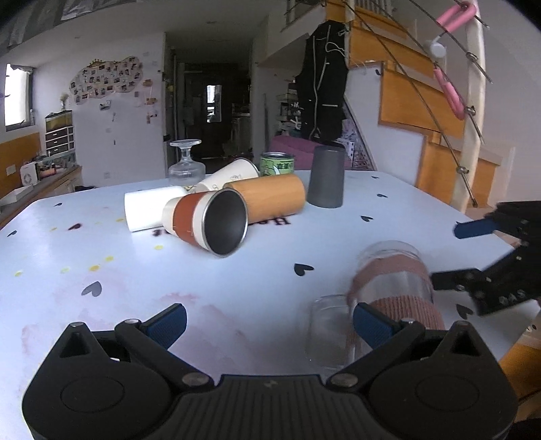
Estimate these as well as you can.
### Locate a white table and estimate the distance from the camera (centimetres).
(237, 288), 26.3 cm

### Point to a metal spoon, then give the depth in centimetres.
I can't spot any metal spoon.

